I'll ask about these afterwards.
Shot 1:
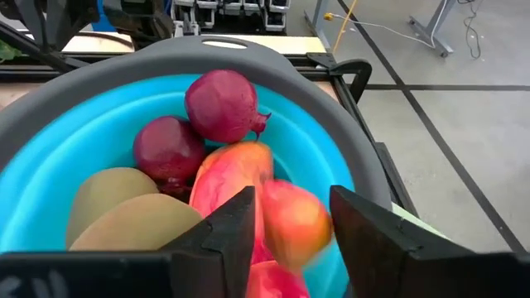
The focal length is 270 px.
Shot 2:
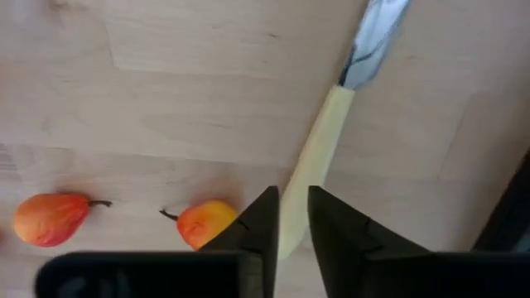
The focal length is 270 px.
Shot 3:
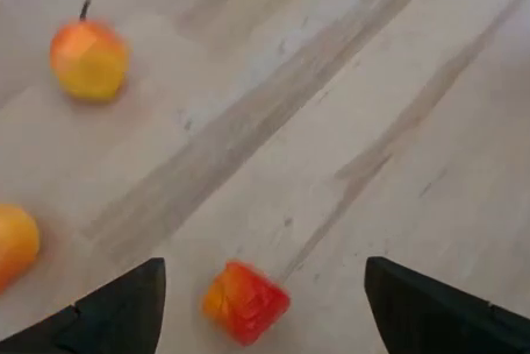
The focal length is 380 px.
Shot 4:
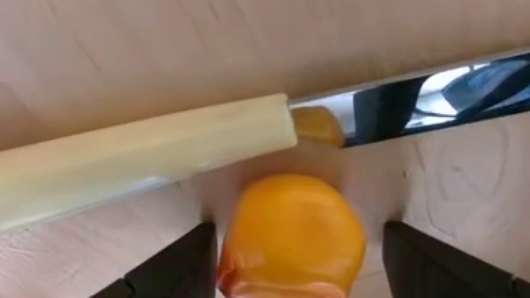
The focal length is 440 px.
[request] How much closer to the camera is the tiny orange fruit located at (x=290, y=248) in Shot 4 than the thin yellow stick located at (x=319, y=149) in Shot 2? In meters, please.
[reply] 0.046 m
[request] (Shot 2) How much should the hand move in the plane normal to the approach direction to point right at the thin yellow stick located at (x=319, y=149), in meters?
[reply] Right 0.016 m; up 0.010 m
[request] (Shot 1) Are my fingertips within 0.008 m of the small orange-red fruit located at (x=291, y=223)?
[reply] No
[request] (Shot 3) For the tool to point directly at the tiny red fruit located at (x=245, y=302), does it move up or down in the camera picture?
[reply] Down
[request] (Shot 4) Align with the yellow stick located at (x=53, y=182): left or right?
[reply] Left
